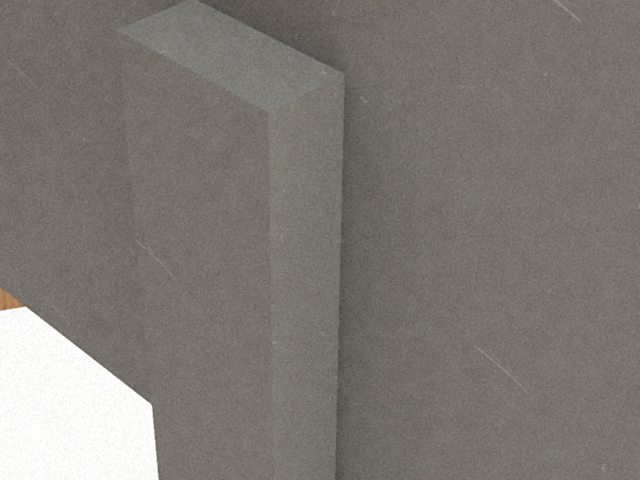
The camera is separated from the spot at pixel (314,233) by 33.7 centimetres.
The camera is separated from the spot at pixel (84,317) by 48.2 centimetres.
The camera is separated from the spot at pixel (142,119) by 34.4 centimetres.
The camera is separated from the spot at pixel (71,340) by 49.8 centimetres.
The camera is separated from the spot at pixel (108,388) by 63.6 centimetres.
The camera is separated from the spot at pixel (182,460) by 41.2 centimetres.
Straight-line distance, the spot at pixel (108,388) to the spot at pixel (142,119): 31.4 centimetres.
